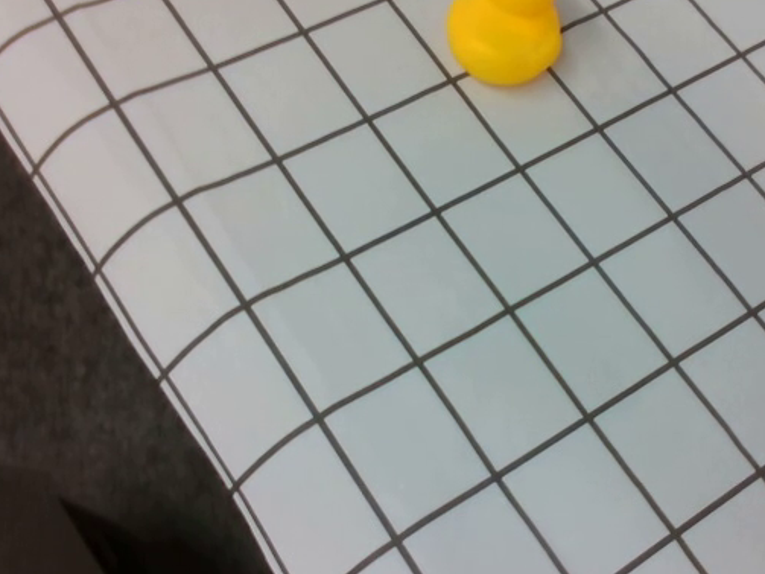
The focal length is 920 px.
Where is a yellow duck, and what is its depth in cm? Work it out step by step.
Location: (502, 23)
Opposite edges: (447, 20), (558, 20)
Span in pixels = 558 − 447 = 111 px
Actual span ≈ 4.4 cm
Depth = focal length × actual span ÷ span in pixels = 920 × 4.4 ÷ 111 = 36.5 cm
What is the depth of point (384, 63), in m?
0.372
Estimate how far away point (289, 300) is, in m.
0.323
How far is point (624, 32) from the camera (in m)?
0.395
